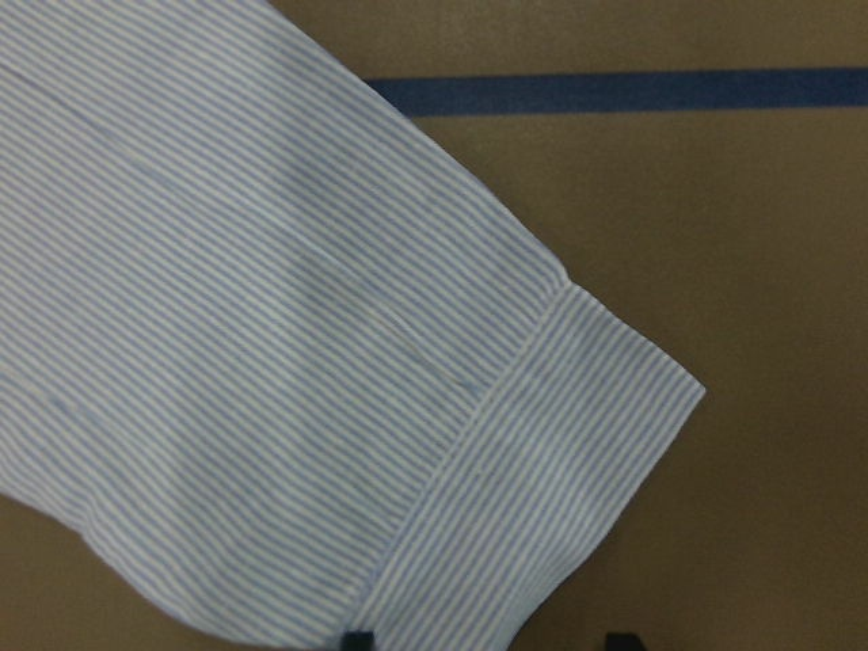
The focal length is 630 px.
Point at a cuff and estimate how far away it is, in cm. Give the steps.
Location: (544, 449)
Endpoints: (453, 449), (593, 548)
Apparent size = sqrt((593 - 453)^2 + (548 - 449)^2) = 171 px
True size ≈ 4.2 cm
Depth = focal length * true size / apparent size = 630 * 4.2 / 171 = 15.5 cm
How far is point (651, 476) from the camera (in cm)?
15.7
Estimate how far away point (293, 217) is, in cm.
16.3
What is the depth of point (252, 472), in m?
0.161
